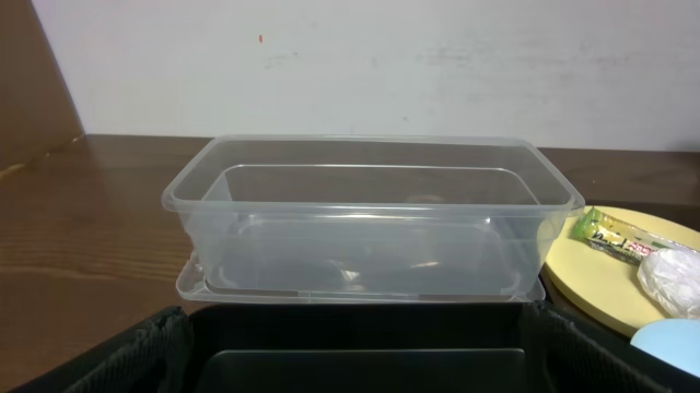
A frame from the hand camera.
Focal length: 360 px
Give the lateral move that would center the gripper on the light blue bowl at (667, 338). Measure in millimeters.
203 mm to the right

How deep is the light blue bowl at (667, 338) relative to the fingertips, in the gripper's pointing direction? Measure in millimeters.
~93 mm

